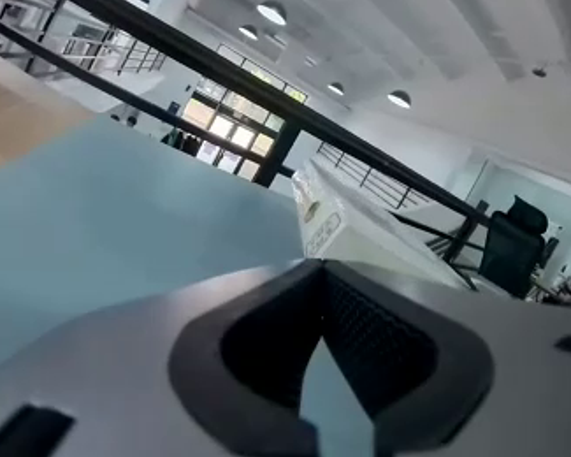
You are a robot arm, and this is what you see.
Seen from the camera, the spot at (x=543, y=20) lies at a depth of 1.5m.
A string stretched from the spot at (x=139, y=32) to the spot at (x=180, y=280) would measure 0.6m.
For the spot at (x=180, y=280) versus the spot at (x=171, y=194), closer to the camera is the spot at (x=180, y=280).
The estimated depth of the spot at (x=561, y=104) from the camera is 2.5m.
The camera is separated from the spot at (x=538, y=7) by 1.4m.
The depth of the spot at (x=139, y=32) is 0.5m.
